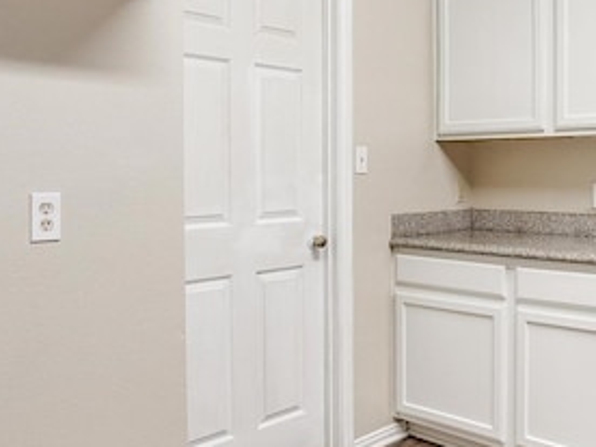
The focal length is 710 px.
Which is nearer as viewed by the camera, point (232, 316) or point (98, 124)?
point (98, 124)

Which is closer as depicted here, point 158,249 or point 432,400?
point 158,249

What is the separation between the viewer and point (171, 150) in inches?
76.0

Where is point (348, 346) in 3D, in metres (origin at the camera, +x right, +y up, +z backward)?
(0.22, -0.51, -2.93)

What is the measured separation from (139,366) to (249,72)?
47.8 inches

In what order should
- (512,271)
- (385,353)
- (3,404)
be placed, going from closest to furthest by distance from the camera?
(3,404) < (512,271) < (385,353)

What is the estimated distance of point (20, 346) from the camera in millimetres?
1712

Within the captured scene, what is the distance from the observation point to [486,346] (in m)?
2.74

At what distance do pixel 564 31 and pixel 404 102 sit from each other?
757 millimetres

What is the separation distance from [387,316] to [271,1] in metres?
1.41

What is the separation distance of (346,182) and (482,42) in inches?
35.2

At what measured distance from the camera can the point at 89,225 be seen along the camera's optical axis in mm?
1802

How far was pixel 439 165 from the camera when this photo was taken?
10.8 feet

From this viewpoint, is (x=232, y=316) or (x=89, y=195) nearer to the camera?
(x=89, y=195)

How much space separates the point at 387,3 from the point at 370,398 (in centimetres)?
172

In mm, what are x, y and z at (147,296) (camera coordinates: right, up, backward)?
(-381, -189, -1915)

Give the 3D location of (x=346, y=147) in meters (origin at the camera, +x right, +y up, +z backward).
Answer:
(0.21, 0.31, -2.87)

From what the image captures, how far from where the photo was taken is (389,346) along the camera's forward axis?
10.2 ft

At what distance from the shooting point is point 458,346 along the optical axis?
285cm

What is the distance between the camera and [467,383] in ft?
9.27

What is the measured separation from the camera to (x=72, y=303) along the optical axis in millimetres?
1787

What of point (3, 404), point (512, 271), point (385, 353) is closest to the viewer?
point (3, 404)

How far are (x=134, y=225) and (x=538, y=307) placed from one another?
151 centimetres
